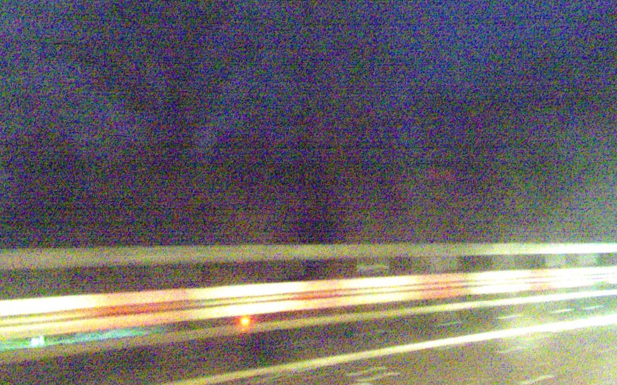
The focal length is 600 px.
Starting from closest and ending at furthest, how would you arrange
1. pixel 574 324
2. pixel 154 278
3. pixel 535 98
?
1. pixel 154 278
2. pixel 574 324
3. pixel 535 98

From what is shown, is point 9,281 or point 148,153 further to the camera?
point 148,153

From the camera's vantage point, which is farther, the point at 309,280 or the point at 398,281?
the point at 398,281

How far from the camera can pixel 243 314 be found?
6.18m

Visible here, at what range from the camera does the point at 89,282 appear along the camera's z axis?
544cm

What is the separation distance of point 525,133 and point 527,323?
1853 centimetres

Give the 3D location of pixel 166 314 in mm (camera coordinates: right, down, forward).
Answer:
(-1340, 1122, 5777)

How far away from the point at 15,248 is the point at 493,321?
6269 mm

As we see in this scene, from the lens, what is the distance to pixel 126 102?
62.0 ft

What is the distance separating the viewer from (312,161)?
31.5 metres

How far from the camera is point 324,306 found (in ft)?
22.3

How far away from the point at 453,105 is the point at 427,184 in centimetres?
466

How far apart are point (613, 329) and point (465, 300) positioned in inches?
85.5

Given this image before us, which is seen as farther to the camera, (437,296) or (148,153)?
(148,153)

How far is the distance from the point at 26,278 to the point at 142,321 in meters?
1.03

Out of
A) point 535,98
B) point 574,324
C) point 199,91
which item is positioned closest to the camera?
point 574,324

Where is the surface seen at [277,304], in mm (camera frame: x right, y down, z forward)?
(-321, 1173, 6468)

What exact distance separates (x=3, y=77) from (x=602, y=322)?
2398 cm

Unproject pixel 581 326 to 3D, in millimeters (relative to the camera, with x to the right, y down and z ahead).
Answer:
(4053, 1910, 8417)

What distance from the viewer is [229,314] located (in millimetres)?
6101

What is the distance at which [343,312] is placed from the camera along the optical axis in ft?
22.5

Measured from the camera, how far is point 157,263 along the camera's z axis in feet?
19.9

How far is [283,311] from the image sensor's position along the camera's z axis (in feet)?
21.3
